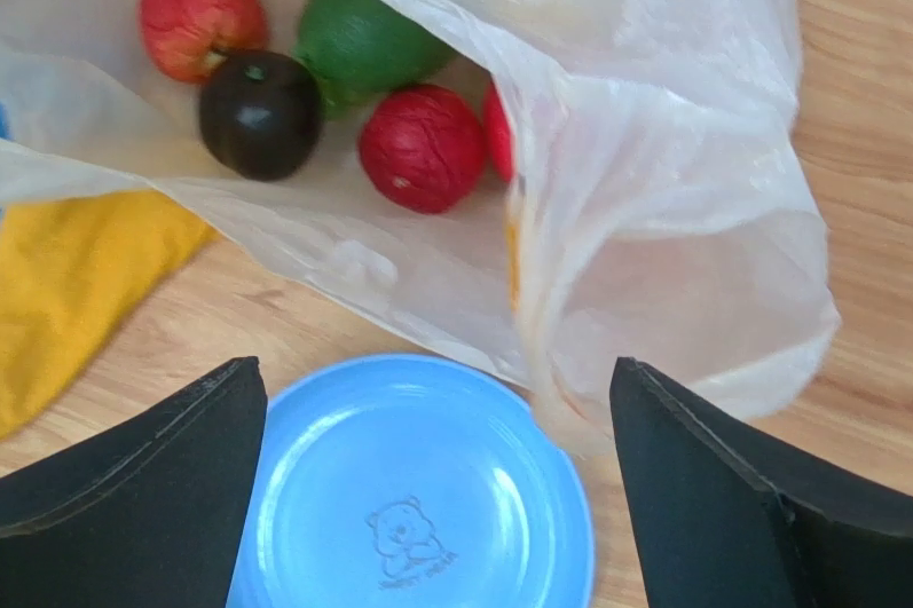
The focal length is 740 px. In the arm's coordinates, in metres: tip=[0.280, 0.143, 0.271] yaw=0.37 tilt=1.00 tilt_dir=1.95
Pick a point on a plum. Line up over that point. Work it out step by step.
Plum: pixel (260, 115)
Where the gripper would land: (444, 377)
Offset right in the image ≈ -0.090 m
Offset up in the image ≈ 0.128 m
Image right, in the arm's axes = (cos(yaw), sin(yaw)) = (cos(0.37), sin(0.37)) = (0.932, 0.362)
Image up, in the arm's axes = (-sin(yaw), cos(yaw)) = (-0.362, 0.932)
Move = offset right * image right + offset up * image up = -0.090 * (0.932, 0.362) + 0.128 * (-0.362, 0.932) = (-0.130, 0.087) m
New position = tip + move = (0.280, 0.143) + (-0.130, 0.087) = (0.150, 0.230) m
Distance to move = sqrt((-0.130)^2 + 0.087^2) = 0.156 m
Lined up already (within 0.02 m)? 0.156 >= 0.02, so no
